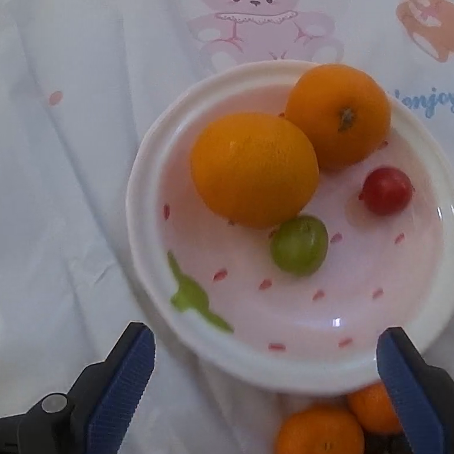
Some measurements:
Suppose the image were accidentally flipped left-to-right. On which side of centre would the green fruit near (298,246) then be, right or left? left
If you cut the photo vertically between the green fruit near (298,246) and the red fruit near (388,191), would the red fruit near (388,191) be on the right-hand piece? yes
